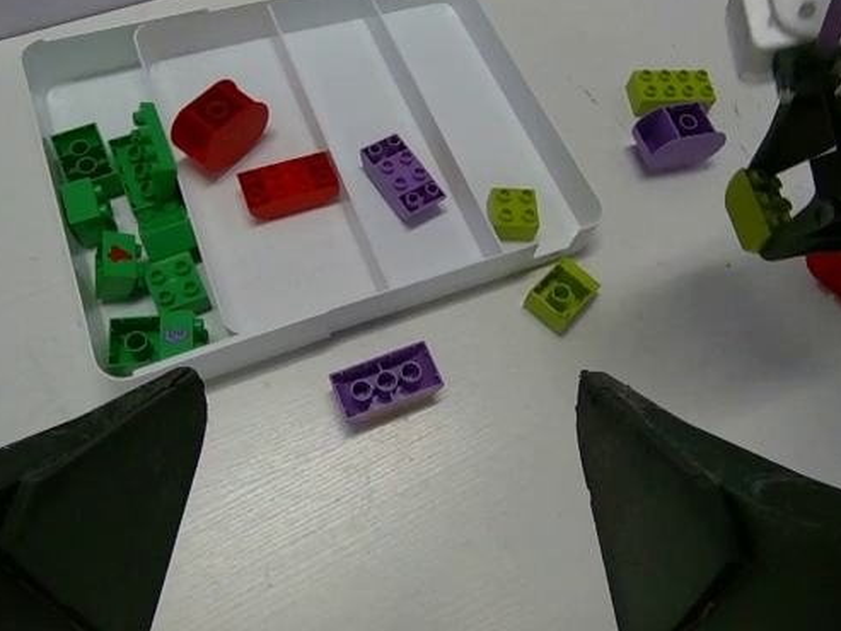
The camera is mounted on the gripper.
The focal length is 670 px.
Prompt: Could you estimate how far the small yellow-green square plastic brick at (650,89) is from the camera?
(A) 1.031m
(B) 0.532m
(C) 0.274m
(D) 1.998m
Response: (B) 0.532m

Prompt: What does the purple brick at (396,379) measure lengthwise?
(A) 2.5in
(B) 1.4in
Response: (A) 2.5in

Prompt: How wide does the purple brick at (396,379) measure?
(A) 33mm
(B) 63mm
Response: (A) 33mm

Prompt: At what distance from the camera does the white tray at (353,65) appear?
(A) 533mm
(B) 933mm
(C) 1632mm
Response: (A) 533mm

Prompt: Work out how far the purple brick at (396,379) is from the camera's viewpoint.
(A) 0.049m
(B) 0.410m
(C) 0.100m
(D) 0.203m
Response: (B) 0.410m

